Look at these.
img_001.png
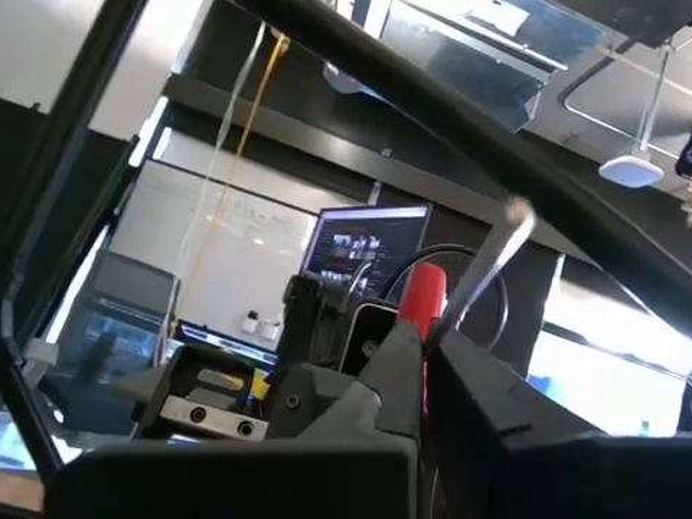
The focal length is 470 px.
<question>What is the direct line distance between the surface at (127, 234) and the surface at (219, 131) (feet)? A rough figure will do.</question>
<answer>Around 3 ft.</answer>
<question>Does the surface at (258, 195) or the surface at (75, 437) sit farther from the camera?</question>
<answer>The surface at (258, 195).</answer>
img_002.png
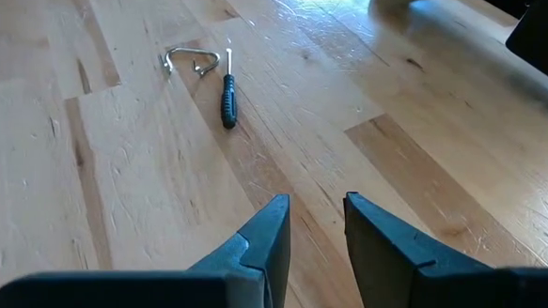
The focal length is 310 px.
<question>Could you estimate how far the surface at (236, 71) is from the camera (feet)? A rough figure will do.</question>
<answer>Around 1 ft.</answer>
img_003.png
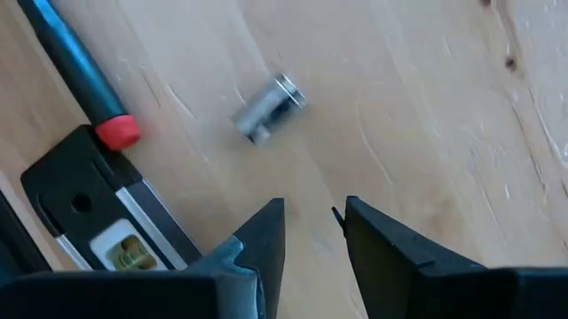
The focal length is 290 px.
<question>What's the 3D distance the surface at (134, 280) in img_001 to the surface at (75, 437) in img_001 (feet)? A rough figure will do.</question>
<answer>Around 3 ft.</answer>
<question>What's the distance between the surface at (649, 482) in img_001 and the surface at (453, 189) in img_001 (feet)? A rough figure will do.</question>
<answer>Around 12 ft.</answer>
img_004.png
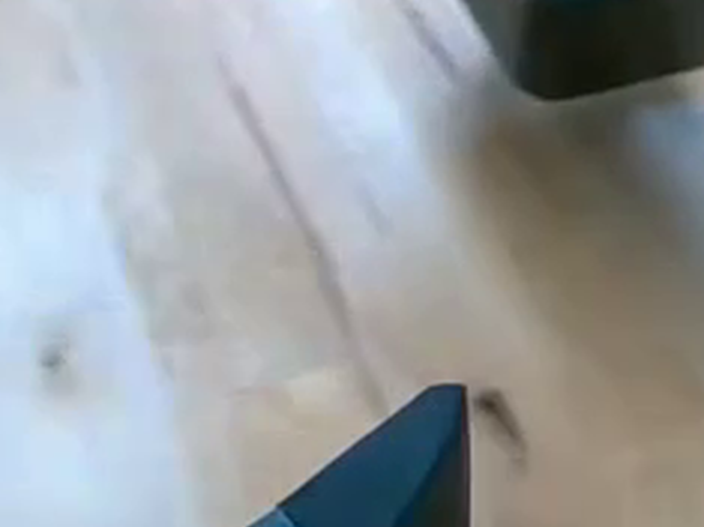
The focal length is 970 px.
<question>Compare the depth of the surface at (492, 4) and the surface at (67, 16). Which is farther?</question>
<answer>The surface at (67, 16).</answer>
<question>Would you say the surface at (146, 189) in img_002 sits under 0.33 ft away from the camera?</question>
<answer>No.</answer>
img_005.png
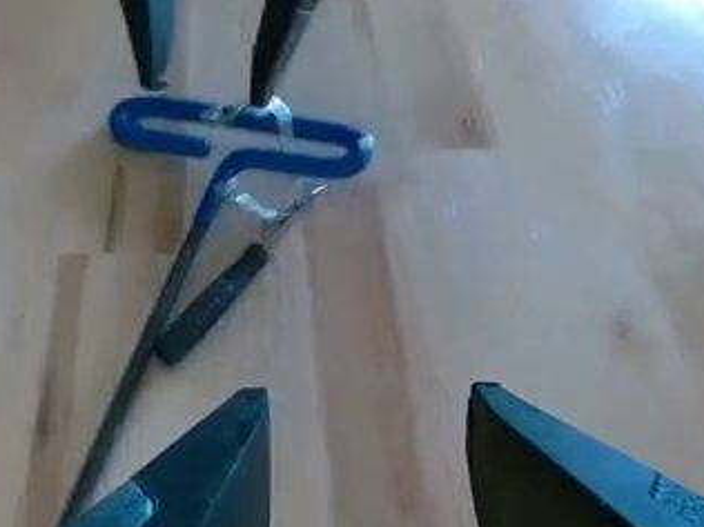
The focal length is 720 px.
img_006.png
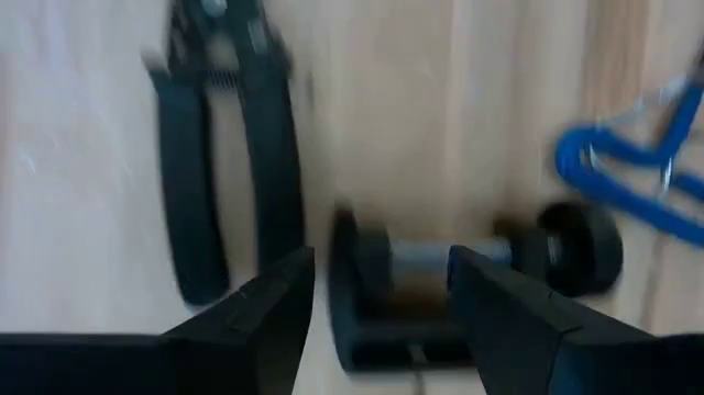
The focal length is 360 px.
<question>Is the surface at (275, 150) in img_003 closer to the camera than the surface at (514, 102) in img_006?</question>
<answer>Yes.</answer>
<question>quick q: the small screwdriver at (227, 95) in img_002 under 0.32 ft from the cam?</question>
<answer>No.</answer>
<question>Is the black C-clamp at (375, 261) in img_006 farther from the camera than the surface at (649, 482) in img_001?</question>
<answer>Yes.</answer>
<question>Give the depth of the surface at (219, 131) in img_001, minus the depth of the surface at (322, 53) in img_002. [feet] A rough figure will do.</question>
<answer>10 ft.</answer>
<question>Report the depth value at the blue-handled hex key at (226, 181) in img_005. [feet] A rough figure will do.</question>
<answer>Around 1 ft.</answer>
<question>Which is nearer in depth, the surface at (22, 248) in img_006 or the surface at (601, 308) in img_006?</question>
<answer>The surface at (22, 248) in img_006.</answer>
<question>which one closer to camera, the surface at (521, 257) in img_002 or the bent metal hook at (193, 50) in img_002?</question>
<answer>The surface at (521, 257) in img_002.</answer>
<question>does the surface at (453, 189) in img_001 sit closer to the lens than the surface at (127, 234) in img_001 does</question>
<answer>No.</answer>
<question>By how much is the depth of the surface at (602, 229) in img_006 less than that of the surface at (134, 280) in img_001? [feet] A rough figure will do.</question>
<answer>8 ft.</answer>
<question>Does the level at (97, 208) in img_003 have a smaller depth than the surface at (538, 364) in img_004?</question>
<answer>Yes.</answer>
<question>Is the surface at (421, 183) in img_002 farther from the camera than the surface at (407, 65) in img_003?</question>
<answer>Yes.</answer>
